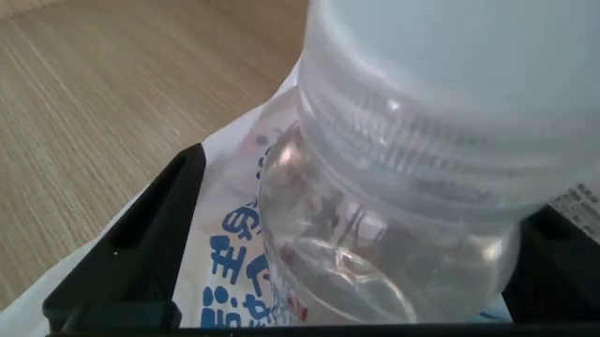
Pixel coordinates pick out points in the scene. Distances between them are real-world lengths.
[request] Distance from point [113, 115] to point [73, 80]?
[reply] 2.3 inches
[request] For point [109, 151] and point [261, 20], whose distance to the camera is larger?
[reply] Point [261, 20]
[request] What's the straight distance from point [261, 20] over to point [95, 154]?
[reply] 7.7 inches
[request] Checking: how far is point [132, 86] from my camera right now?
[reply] 9.8 inches
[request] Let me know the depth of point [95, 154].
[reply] 8.3 inches
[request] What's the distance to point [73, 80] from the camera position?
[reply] 9.8 inches
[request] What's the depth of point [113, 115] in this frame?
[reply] 9.1 inches
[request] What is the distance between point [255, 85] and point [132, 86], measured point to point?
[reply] 3.9 inches
